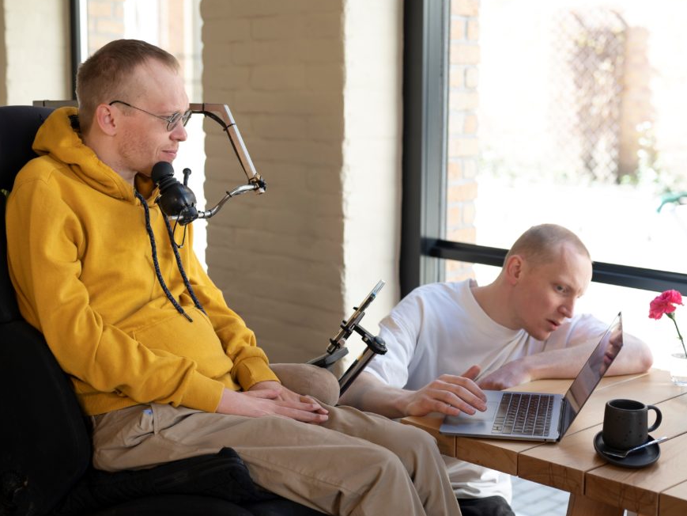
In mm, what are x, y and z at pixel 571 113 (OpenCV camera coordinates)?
(668, -422, 2750)

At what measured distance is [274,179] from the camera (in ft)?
9.97

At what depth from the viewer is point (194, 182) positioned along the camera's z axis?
3800 mm

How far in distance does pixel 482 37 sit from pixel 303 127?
24.6 inches

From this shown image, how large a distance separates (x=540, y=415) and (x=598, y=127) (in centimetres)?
116

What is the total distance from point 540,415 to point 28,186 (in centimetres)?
109

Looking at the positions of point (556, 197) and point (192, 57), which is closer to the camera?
point (556, 197)

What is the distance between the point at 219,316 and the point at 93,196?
1.48 feet

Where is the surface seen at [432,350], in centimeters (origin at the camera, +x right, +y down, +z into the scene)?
(22, 23, 236)

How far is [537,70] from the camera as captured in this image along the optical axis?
2.82 meters

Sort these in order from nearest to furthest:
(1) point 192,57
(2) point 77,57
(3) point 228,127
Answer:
(3) point 228,127, (1) point 192,57, (2) point 77,57

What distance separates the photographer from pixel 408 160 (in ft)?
9.89

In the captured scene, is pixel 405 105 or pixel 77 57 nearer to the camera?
pixel 405 105

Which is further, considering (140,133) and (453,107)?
(453,107)

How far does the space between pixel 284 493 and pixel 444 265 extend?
144 cm

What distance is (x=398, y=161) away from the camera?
3.01 meters

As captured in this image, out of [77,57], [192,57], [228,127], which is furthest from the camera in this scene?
[77,57]

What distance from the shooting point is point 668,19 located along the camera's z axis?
2.51 metres

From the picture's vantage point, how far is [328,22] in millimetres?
2822

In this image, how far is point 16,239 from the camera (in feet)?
6.01

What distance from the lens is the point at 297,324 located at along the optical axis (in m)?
3.05

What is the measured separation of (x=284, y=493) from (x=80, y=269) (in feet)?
1.95

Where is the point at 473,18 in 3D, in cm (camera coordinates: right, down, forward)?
(41, -75, 294)
